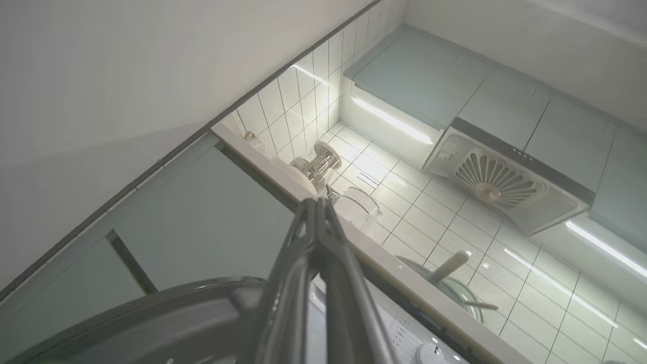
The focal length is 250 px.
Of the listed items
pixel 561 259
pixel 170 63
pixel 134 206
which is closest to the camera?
pixel 170 63

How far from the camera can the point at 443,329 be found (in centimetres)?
54.2

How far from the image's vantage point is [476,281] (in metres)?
1.00

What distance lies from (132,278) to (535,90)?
163.6cm

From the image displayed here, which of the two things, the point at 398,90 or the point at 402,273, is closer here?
the point at 402,273

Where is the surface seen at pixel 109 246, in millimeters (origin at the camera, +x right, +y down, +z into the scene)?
(-576, 194, 651)

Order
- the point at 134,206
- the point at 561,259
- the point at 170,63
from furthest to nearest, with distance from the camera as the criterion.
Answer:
1. the point at 561,259
2. the point at 134,206
3. the point at 170,63

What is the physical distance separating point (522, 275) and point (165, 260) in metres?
1.31

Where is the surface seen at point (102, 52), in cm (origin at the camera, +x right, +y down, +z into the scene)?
(-39.1, -21.8, 42.1)

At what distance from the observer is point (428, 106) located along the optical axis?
3.470 ft

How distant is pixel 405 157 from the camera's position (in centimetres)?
124.8

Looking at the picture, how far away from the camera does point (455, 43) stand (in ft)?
3.94

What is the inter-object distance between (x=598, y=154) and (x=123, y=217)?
1.68 m

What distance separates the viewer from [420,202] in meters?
1.16

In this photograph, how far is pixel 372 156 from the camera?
127.1cm

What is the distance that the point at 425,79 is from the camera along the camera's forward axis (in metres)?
1.12

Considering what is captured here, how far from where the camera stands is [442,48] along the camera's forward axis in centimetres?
121.2

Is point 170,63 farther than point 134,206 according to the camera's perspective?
No

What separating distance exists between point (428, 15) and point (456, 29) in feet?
0.49

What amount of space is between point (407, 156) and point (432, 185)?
0.614 feet

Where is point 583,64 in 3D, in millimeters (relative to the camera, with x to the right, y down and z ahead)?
(1040, -443, 925)

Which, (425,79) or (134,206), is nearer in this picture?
(134,206)

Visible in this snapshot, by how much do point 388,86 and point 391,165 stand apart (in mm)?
379
